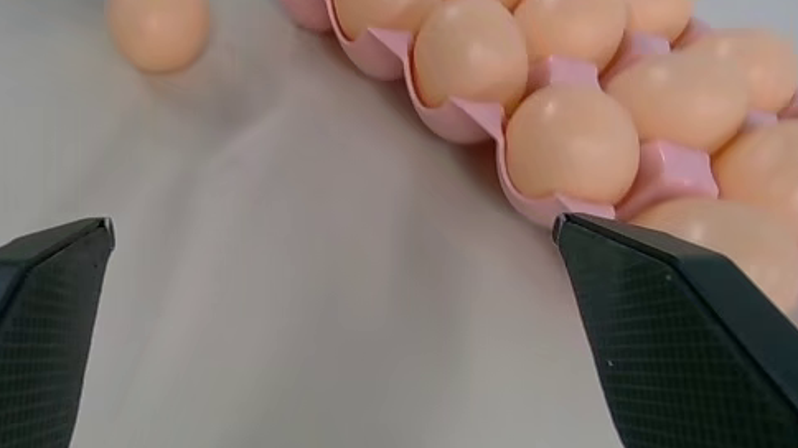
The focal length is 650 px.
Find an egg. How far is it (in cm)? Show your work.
Location: (159, 10)
Edges: (107, 15), (208, 15)
Apparent size = 208 − 107 = 101 px
True size ≈ 3.6 cm
Distance from the camera = focal length × true size ÷ apparent size = 650 × 3.6 ÷ 101 = 23.2 cm
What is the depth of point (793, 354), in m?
0.06
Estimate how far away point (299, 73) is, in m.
0.26
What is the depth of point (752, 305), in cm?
6.8
